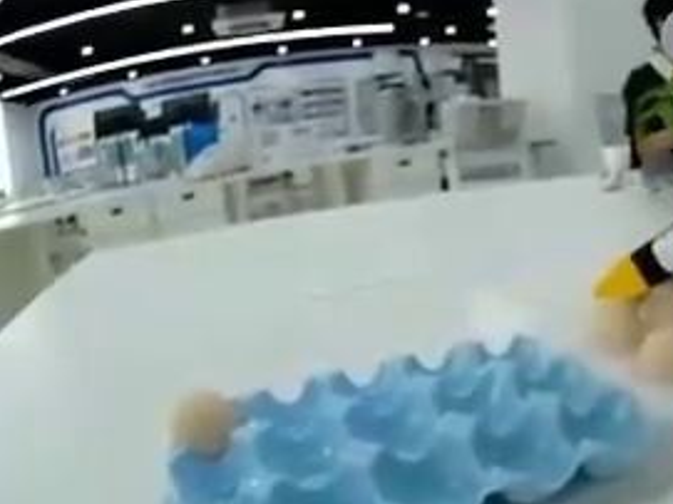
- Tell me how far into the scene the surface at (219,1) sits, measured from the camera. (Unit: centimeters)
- roughly 551.2 centimeters
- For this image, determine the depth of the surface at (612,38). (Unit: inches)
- roughly 119.2 inches
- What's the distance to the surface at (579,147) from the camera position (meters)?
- roughly 3.190 meters
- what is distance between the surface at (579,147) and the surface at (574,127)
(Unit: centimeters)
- roughly 13.9 centimeters
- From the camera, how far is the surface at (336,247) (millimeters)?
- roughly 801 millimeters
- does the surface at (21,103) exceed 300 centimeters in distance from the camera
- yes
